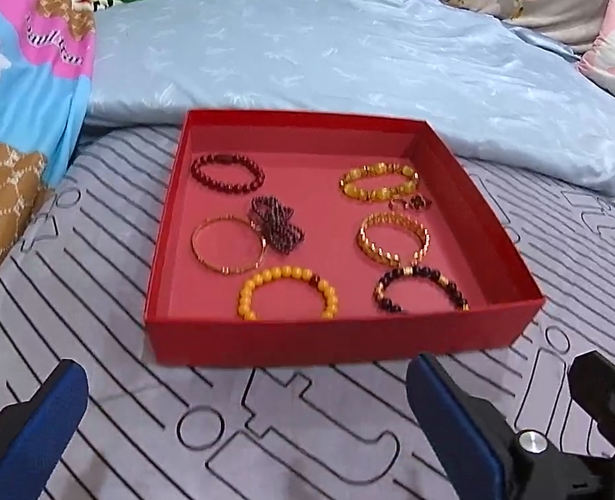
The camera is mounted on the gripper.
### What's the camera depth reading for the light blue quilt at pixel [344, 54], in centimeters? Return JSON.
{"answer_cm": 55.6}

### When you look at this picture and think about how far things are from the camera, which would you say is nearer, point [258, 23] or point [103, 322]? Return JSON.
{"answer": "point [103, 322]"}

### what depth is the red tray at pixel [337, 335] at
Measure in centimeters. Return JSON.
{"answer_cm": 21.6}

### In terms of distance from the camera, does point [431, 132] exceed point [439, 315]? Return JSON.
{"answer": true}

